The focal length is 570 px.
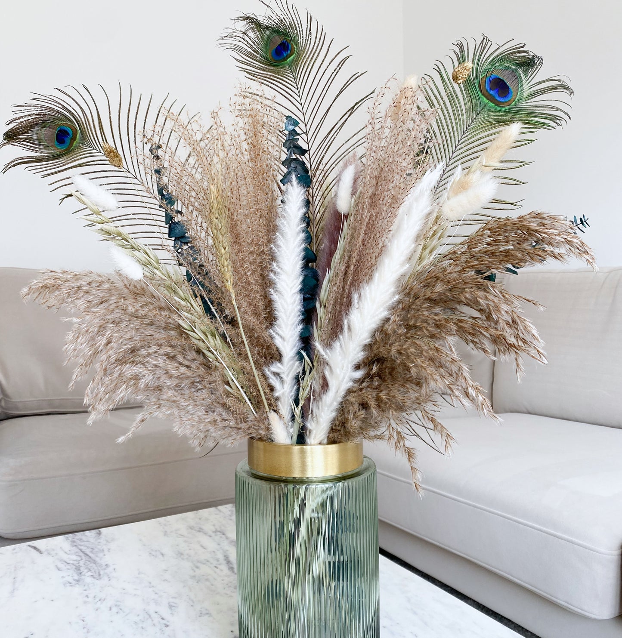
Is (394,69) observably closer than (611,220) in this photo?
No

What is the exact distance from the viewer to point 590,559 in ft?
3.14

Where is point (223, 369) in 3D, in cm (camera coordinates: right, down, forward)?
(-9, 5, 57)

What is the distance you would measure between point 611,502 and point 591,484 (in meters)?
0.08

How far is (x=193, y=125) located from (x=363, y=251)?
2365mm

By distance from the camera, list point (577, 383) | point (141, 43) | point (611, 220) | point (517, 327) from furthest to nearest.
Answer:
point (141, 43)
point (611, 220)
point (577, 383)
point (517, 327)

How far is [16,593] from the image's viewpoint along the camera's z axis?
77cm

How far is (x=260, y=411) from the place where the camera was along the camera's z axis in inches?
22.6

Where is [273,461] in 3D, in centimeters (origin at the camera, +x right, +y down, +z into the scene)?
(-4, 14, 56)

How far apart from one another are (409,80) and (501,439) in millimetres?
1131

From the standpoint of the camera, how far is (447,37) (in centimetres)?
297

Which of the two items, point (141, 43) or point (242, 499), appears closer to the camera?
point (242, 499)

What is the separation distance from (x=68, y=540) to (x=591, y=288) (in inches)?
61.1

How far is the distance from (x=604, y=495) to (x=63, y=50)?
257cm

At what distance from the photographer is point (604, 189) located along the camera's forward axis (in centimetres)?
214

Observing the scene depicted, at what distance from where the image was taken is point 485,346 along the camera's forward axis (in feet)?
1.71

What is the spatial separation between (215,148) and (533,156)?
2.24 meters

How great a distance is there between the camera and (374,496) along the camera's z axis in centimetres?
59

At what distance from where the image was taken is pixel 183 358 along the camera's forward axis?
0.56 m

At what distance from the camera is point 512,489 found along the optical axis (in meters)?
1.14

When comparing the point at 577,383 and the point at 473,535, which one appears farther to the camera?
the point at 577,383

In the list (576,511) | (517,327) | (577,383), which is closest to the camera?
(517,327)

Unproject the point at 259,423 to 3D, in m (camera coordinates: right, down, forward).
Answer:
(-0.05, 0.10, 0.57)
